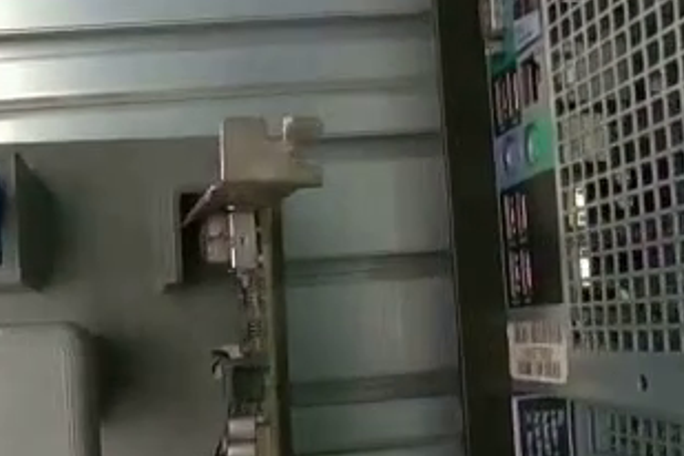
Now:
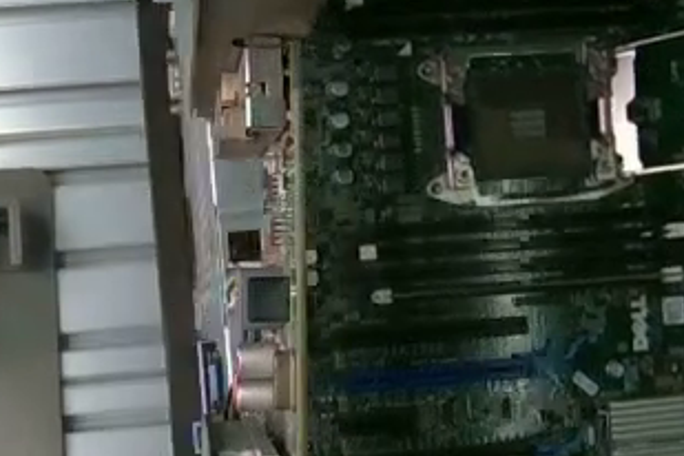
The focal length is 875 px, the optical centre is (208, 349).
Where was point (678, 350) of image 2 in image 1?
out of view
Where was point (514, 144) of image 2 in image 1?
out of view
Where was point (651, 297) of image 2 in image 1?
out of view
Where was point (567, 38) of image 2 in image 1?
out of view
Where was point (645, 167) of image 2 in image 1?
out of view
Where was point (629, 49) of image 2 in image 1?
out of view
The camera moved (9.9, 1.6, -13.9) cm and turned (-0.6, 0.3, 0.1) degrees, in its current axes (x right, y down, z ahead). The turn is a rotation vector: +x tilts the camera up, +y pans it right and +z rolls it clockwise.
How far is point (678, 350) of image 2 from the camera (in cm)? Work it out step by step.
Match in image 1: out of view, so can't triangulate
Depth ≈ 42.6 cm
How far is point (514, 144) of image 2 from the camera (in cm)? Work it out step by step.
Match in image 1: out of view, so can't triangulate
Depth ≈ 41.6 cm
